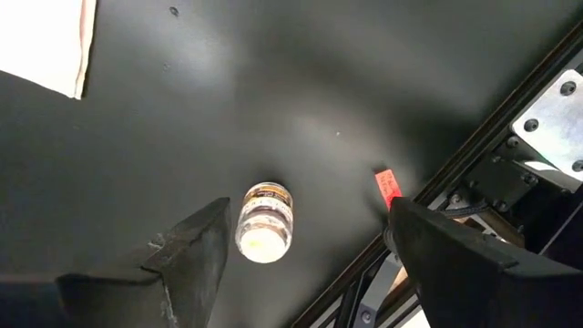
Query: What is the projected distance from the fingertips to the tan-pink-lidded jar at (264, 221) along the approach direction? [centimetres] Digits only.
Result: 7.5
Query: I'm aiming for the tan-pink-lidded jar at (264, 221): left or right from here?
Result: left
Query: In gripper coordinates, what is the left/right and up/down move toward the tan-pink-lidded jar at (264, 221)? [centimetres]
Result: left 2.8, then down 5.2
